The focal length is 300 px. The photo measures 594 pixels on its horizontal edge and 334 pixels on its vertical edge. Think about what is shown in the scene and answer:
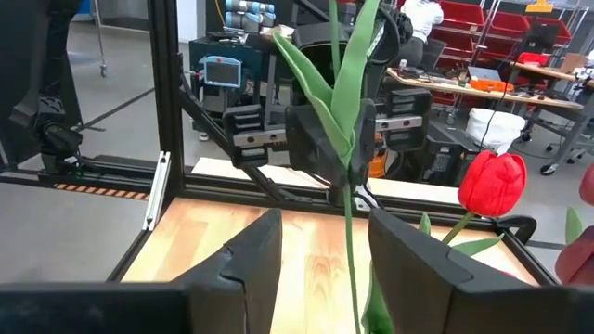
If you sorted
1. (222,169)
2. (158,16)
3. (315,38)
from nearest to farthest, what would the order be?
1. (315,38)
2. (158,16)
3. (222,169)

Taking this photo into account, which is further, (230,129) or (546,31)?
(546,31)

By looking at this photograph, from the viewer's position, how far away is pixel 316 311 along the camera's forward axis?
0.436 metres

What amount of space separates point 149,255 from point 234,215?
16.8 centimetres

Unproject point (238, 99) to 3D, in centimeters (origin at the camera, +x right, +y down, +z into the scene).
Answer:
(-55.2, -62.9, 273.5)

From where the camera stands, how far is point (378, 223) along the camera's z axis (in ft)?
0.310

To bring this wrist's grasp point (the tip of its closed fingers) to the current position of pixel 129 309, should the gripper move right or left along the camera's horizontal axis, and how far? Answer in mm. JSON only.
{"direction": "left", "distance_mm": 30}

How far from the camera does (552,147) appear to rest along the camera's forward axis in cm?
356.9

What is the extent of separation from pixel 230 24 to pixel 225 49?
0.667 feet

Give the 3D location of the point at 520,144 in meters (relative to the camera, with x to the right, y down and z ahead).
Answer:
(2.797, -0.306, 3.738)

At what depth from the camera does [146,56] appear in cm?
486.4

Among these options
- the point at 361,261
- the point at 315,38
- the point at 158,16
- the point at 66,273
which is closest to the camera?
the point at 315,38

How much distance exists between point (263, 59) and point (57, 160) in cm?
203.5

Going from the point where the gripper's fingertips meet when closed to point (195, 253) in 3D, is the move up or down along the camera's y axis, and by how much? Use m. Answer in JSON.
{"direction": "down", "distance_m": 0.124}

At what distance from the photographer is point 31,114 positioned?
1.716 ft

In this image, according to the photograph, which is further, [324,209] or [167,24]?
[324,209]

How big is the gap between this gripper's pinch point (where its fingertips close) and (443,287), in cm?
5.2

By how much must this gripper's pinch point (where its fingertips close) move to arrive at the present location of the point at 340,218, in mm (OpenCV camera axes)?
(78, 88, 530)

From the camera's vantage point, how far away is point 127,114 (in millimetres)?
2985

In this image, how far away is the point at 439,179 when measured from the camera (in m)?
2.196

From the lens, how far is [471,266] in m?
0.064

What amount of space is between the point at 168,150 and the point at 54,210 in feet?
5.357

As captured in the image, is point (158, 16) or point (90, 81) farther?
point (90, 81)

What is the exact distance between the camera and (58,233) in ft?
5.096

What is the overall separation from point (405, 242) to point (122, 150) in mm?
2710

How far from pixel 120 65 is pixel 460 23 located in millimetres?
4656

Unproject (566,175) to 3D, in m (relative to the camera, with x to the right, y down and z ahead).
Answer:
(2.823, 0.077, 3.118)
